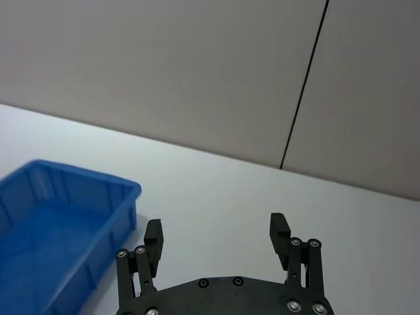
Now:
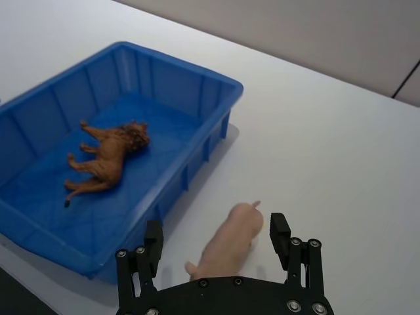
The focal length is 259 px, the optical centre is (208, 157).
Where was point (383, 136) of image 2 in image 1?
[270, 202]
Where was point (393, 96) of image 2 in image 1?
[280, 167]
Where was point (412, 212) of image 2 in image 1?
hidden
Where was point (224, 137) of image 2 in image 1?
[134, 228]
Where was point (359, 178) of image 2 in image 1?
[250, 243]
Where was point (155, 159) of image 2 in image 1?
[67, 262]
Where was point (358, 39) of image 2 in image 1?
[239, 128]
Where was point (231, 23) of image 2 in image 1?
[144, 124]
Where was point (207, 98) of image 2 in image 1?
[114, 198]
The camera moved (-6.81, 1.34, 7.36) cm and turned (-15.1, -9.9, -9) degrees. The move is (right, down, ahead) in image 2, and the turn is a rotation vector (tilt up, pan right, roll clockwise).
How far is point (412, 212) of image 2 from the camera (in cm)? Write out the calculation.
In image 1: hidden, so can't triangulate
Depth ≈ 28.6 cm
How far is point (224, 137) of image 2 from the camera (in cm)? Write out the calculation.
In image 1: (134, 228)
Lens distortion: small
Without the rotation = (134, 228) rotated by (15.1, 9.9, 9) degrees = (178, 149)
Parallax in x = 178 − 224 = -46 px
Pixels from centre = 178 − 208 = -30 px
Depth = (focal length × move right − pixels from centre × move ahead) ÷ parallax = (259 × (-6.81) − (-30) × 7.36) ÷ (-46) = (-1763.79 − (-220.8)) ÷ (-46) = -1542.99 ÷ (-46) = 33.5 cm
